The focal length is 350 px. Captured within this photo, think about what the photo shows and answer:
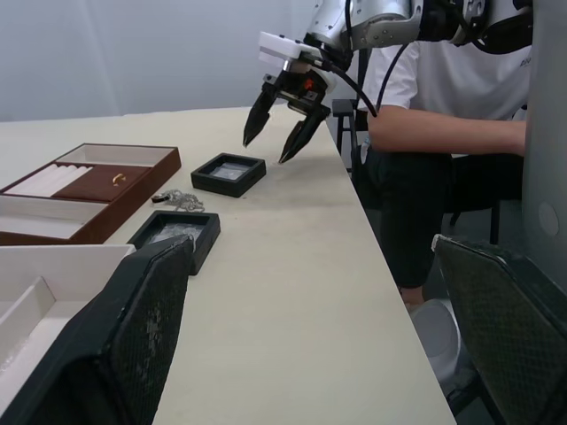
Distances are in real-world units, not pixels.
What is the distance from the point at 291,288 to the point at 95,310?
8.88 inches

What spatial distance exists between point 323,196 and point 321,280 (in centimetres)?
14.0

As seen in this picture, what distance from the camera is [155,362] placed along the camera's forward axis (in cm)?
7.1

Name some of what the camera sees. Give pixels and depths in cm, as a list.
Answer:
- person (443,116): 71.5 cm

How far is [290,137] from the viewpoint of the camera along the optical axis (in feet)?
1.456

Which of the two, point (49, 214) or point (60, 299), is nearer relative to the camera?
point (60, 299)

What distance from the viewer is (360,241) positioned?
0.327m

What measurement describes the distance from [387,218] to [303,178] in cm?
45.8

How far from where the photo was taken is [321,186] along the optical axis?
0.423 metres

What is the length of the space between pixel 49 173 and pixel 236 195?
240 millimetres

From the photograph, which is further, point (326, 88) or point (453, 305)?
point (326, 88)

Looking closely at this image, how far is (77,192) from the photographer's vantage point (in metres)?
0.374

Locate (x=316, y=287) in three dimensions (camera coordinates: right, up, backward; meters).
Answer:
(0.027, -0.060, -0.279)

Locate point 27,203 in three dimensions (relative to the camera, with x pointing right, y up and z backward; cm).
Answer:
(-27.9, 1.0, -37.6)

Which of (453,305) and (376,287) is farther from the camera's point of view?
(376,287)

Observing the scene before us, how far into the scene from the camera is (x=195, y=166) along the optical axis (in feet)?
1.593

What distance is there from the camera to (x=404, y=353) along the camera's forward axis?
0.737 ft

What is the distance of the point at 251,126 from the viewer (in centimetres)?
42.3
